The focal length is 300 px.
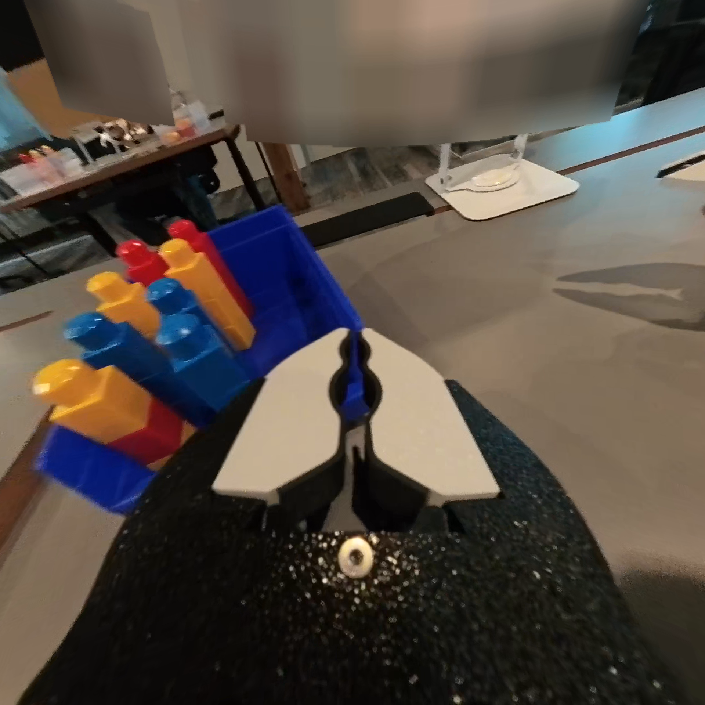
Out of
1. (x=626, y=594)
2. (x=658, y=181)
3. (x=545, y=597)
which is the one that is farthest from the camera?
(x=658, y=181)

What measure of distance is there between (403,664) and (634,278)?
15.49 inches

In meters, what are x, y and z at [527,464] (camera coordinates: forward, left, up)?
(0.070, -0.041, -0.026)

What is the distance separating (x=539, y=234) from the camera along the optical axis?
1.253 feet

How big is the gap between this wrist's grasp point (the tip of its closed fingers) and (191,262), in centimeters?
22.5

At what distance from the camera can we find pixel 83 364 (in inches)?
7.22

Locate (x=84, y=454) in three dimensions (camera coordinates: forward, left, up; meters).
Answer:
(0.200, 0.182, -0.069)

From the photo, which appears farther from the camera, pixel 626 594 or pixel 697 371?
pixel 697 371

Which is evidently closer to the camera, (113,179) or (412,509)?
(412,509)

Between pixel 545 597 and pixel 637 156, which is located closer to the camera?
pixel 545 597

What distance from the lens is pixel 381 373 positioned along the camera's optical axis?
0.099 m

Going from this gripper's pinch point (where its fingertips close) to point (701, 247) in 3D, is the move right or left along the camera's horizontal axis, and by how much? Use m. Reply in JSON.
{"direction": "right", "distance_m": 0.355}

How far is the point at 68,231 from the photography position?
146.03 inches

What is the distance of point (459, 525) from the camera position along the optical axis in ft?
0.192

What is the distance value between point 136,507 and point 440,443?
2.70 inches

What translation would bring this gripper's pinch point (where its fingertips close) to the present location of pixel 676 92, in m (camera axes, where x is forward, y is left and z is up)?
(0.843, -1.081, 0.857)

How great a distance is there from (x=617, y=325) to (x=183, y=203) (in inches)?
93.96

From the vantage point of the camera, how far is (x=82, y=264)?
2917 millimetres

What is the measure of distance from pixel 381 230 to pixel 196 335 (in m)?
0.398

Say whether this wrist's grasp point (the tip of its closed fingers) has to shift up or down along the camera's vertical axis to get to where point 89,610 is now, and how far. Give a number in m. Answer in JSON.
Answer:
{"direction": "down", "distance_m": 0.050}

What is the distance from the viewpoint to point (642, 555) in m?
0.163

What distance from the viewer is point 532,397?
0.238 meters

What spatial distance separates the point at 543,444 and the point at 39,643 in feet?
1.235

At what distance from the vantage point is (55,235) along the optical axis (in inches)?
145.96

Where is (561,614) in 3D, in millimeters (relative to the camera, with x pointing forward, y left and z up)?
(44, -31, -39)

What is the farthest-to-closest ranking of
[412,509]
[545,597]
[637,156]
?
1. [637,156]
2. [412,509]
3. [545,597]

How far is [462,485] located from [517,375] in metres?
0.223
